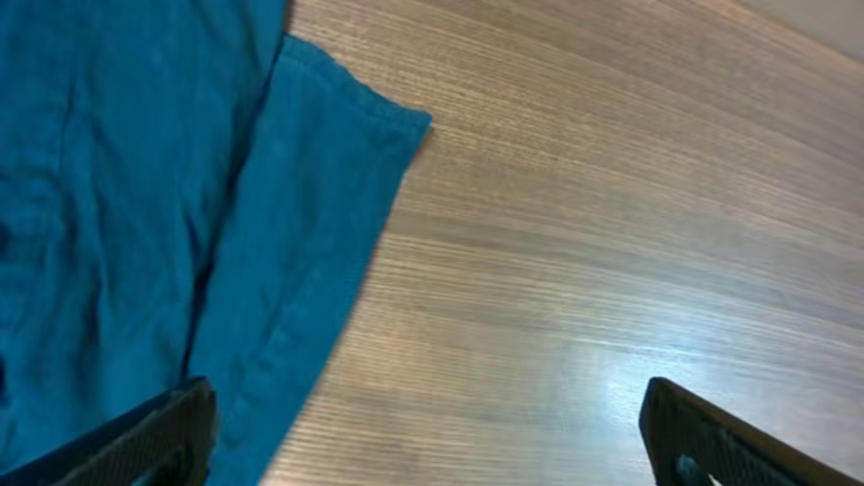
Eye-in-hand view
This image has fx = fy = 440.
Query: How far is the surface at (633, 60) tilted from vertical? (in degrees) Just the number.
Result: 90
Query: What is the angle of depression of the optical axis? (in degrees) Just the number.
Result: 72
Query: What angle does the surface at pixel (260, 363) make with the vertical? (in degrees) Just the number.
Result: 85
